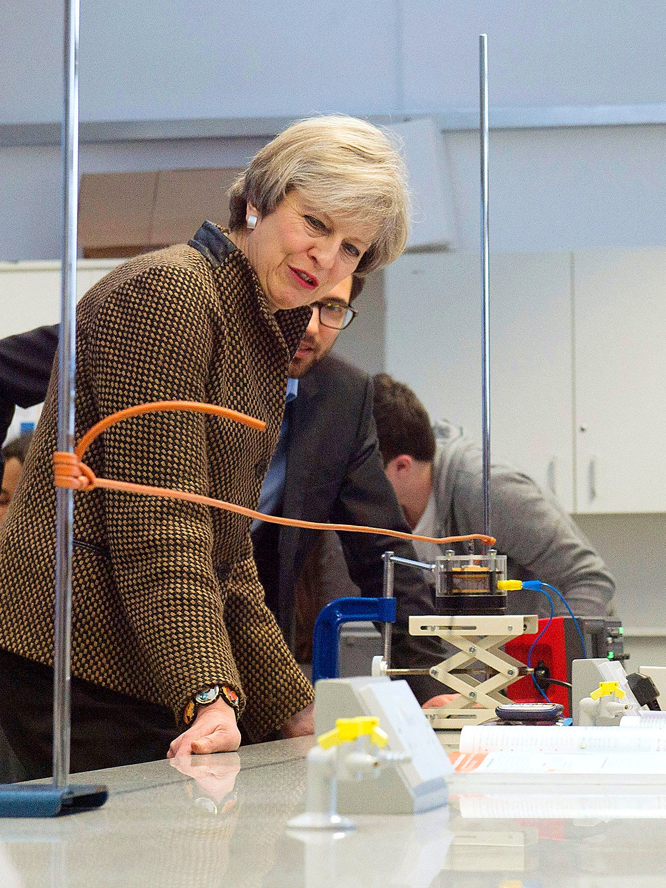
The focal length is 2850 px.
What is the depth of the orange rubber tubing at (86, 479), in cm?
232.6
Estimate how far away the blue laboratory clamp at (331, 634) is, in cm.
289.1
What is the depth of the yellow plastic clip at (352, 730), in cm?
218.8
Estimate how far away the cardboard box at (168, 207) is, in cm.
565.4
